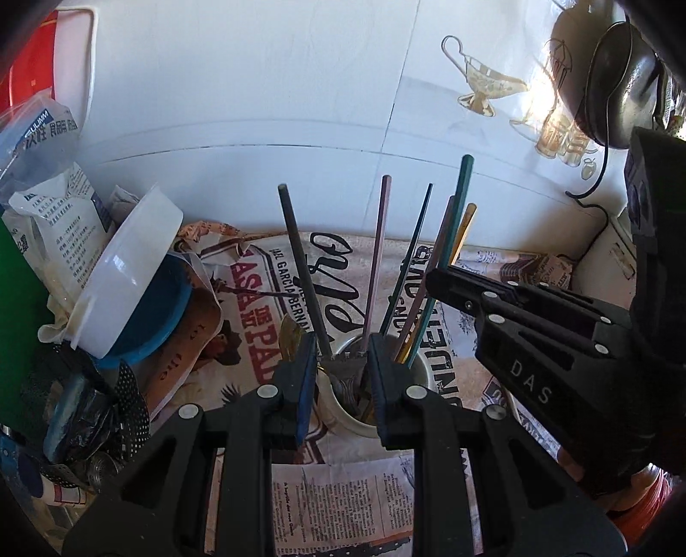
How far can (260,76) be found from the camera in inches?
7.38

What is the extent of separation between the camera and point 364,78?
20.3 centimetres

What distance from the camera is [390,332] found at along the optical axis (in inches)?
12.63

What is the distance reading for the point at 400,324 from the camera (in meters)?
0.331

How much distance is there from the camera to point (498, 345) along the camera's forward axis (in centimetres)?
7.9

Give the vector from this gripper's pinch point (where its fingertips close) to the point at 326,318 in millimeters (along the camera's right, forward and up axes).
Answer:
(-21, 190, -17)

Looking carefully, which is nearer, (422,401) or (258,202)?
(422,401)

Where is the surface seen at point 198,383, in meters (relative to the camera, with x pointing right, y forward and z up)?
(-0.157, 0.237, -0.117)

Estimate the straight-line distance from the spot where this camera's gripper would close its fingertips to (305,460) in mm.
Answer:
168

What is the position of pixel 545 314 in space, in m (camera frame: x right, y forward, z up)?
(0.110, 0.112, -0.021)

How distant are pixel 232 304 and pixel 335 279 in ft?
0.468

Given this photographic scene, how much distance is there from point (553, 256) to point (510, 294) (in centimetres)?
46.3

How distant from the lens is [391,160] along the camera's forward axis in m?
0.278

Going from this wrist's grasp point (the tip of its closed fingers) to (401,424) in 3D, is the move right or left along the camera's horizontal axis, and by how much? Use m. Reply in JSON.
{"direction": "right", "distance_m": 0.018}

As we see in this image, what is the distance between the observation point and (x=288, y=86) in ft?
0.659

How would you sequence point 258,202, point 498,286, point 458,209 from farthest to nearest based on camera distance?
point 258,202
point 458,209
point 498,286

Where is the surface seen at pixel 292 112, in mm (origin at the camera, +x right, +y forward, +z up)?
(-51, 223, 163)

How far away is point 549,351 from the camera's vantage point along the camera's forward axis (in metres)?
0.067

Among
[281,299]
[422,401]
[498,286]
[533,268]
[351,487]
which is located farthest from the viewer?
[533,268]

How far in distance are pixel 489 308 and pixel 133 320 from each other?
0.968ft

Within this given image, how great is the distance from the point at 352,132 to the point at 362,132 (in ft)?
0.033

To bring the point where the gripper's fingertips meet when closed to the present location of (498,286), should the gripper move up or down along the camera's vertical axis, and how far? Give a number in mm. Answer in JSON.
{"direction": "up", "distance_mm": 29}

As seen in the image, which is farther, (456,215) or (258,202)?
(258,202)

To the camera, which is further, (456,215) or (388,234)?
(388,234)

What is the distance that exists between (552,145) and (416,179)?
227 mm

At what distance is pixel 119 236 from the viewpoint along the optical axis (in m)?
0.134

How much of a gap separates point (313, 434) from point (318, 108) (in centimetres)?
32.5
